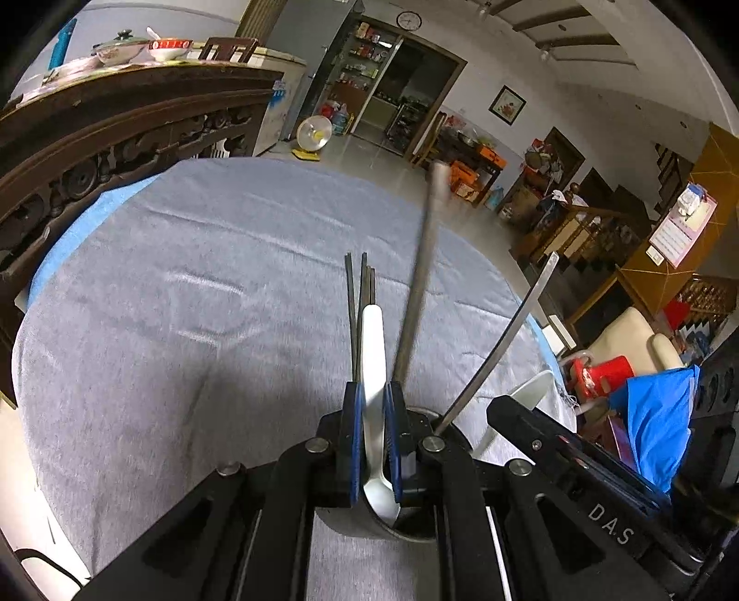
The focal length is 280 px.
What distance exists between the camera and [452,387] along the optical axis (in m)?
0.32

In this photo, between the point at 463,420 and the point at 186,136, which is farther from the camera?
the point at 186,136

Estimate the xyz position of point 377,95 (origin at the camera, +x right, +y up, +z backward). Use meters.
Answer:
(0.124, 3.647, -3.610)

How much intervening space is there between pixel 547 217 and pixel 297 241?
10.969 feet

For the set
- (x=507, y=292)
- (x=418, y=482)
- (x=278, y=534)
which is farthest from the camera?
(x=507, y=292)

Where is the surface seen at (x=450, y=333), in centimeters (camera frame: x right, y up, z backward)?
(11.1, -2.4, -38.3)

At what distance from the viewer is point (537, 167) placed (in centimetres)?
363.1

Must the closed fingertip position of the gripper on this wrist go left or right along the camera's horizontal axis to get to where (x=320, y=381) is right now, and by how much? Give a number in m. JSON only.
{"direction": "left", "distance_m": 0.045}

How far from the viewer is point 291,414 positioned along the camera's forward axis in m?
0.22

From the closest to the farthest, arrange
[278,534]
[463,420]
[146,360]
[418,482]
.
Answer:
[278,534] → [418,482] → [146,360] → [463,420]

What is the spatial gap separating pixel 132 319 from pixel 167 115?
0.41 m

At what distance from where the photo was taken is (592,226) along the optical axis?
95.52 inches

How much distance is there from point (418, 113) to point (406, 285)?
472.2 cm

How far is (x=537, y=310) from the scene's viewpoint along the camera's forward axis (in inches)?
92.52

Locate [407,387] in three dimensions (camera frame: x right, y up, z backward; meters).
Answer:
(0.039, -0.074, -0.289)

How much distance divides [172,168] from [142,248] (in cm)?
24.0

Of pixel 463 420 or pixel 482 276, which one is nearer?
pixel 463 420

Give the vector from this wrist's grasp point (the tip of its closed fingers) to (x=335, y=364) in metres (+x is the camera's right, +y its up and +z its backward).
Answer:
(-0.033, -0.011, -0.140)

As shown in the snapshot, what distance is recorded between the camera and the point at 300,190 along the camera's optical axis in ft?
1.56

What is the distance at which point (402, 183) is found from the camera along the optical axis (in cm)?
296.2

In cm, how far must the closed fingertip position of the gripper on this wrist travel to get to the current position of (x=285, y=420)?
11.6

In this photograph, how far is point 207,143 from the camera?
489 millimetres

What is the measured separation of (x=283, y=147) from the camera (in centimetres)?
229.4

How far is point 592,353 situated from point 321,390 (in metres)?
2.10

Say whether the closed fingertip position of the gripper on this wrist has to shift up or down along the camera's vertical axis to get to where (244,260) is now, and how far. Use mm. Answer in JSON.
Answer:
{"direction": "up", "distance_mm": 100}

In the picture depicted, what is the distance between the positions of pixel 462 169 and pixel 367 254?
394.1 cm
